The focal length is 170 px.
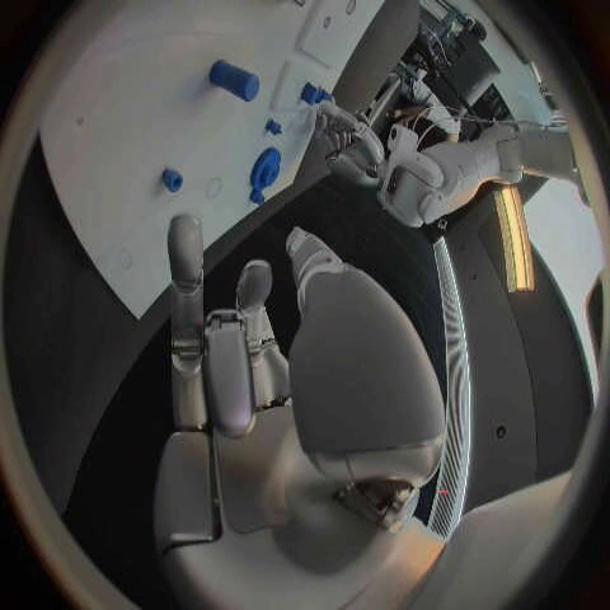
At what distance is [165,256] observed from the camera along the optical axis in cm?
15.8

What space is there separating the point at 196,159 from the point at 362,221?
5.088ft

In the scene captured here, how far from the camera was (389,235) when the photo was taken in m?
1.559

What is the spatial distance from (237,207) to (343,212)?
1.305 m

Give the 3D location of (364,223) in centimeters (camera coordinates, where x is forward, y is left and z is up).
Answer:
(143.2, -58.2, 60.0)

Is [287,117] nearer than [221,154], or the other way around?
[221,154]

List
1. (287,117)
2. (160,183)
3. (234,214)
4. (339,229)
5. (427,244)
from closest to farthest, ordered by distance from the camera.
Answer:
(160,183) → (287,117) → (234,214) → (339,229) → (427,244)

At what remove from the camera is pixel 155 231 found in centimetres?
12.4

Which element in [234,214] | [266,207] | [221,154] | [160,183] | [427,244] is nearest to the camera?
[160,183]

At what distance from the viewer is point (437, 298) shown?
158.9 centimetres

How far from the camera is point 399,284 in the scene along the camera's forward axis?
4.365ft

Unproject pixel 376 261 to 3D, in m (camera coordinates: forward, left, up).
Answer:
(1.303, -0.626, 0.288)

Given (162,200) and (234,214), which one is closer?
(162,200)

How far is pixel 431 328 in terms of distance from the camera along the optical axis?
51.77 inches

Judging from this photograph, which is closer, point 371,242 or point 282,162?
point 282,162

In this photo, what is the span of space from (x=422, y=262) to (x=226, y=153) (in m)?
2.211

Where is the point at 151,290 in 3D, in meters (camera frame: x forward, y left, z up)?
(0.162, 0.180, 0.014)

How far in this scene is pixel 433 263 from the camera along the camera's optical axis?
1896 millimetres

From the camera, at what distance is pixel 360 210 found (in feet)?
4.878

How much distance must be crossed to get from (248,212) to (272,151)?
0.345 ft

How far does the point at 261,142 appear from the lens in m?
0.188

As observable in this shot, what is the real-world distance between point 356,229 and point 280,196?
1113mm

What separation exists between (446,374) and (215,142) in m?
1.770
